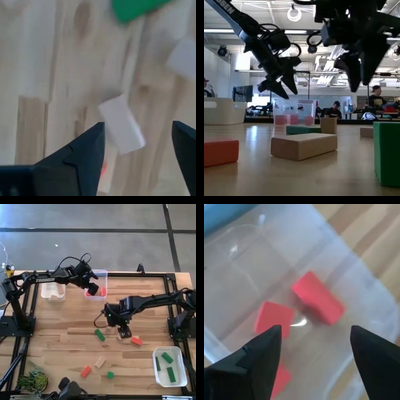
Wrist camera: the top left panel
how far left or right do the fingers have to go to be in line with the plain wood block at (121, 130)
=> Left: 0.5 in.
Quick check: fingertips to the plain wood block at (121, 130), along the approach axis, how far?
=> ~2.9 in.
